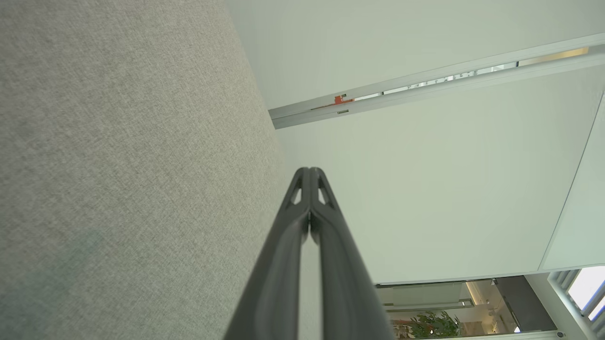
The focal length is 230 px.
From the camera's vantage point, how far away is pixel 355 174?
0.843 m

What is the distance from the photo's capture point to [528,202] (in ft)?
2.711

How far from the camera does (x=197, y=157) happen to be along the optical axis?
0.219 m

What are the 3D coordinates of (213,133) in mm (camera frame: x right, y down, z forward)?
(-97, -30, 247)

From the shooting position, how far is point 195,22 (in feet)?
0.837

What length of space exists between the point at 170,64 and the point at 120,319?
200mm

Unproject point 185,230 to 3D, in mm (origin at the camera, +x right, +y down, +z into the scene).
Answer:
(-99, 59, 191)

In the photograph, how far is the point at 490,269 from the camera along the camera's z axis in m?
1.035

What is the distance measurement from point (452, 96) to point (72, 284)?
81.6 centimetres

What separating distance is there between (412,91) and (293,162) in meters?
0.448

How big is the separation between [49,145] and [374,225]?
3.276 ft

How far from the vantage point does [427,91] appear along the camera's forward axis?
66.2 centimetres

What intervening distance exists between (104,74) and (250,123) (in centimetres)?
19.8

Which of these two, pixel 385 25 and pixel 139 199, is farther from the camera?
pixel 385 25

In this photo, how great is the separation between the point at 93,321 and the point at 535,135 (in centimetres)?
101.3

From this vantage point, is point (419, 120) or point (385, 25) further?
point (419, 120)

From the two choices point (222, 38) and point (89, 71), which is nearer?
point (89, 71)

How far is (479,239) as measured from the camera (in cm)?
94.8

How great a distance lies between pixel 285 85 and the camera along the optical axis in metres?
0.708

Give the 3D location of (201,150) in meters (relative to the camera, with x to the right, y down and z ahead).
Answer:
(-0.100, -0.010, 0.224)

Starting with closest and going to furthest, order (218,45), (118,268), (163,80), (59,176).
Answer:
(59,176), (118,268), (163,80), (218,45)

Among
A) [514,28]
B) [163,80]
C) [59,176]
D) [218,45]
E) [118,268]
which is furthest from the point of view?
[514,28]

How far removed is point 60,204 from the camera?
0.116m
